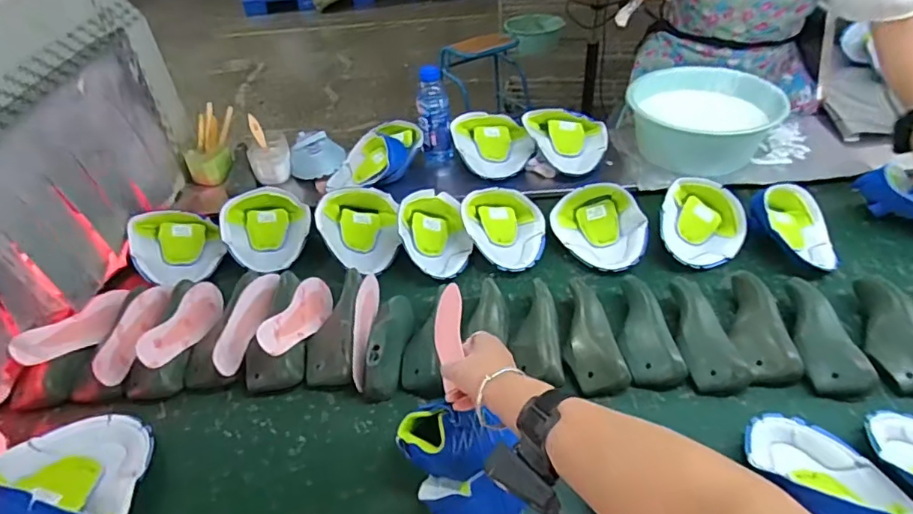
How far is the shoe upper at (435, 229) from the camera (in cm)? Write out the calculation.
Edge pixels: (434, 189), (434, 278)
True size ≈ 16.3 cm
Size in pixels = 278 - 189 = 89 px
Focal length ≈ 540 px
Distance from the camera = focal length * true size / size in pixels = 540 * 16.3 / 89 = 98.9 cm
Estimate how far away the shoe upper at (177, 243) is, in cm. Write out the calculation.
Edge pixels: (129, 248), (226, 248)
True size ≈ 18.8 cm
Size in pixels = 226 - 129 = 97 px
Distance from the camera = focal length * true size / size in pixels = 540 * 18.8 / 97 = 104.7 cm
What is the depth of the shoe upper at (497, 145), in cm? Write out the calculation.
Edge pixels: (454, 145), (535, 145)
True size ≈ 17.9 cm
Size in pixels = 535 - 454 = 81 px
Distance from the camera = focal length * true size / size in pixels = 540 * 17.9 / 81 = 119.3 cm
